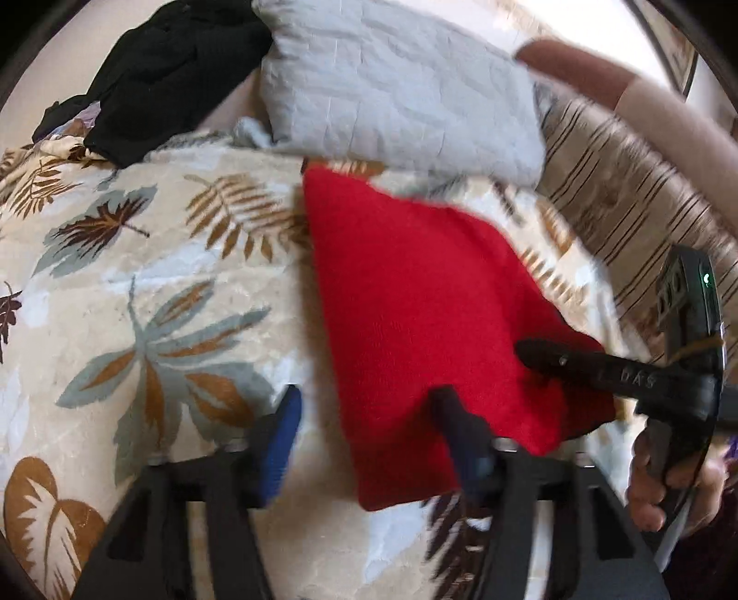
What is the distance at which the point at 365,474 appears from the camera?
0.390 feet

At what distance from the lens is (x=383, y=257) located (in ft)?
0.567

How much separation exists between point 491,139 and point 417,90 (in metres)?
0.164

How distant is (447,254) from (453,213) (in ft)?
0.292

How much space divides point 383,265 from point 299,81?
283mm

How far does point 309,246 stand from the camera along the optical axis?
0.239m

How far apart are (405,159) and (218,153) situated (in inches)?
10.06

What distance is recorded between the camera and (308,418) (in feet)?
0.511

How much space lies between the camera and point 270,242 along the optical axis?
229 millimetres

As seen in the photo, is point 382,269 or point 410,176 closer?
point 382,269

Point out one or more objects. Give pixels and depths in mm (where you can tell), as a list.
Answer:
- grey pillow [397,88]: 296 mm
- black garment [175,79]
- red cloth [415,323]: 147 mm
- leaf-print blanket [162,277]: 174 mm

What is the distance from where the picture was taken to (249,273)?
203mm

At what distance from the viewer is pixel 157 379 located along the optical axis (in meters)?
0.135

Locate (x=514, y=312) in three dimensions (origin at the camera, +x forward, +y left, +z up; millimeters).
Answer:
(194, -111, 4)

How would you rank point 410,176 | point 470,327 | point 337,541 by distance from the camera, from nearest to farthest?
point 337,541
point 470,327
point 410,176

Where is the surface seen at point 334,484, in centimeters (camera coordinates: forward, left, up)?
(13.5, 1.8, -9.1)

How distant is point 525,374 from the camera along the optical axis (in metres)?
0.159

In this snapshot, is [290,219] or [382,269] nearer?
[382,269]
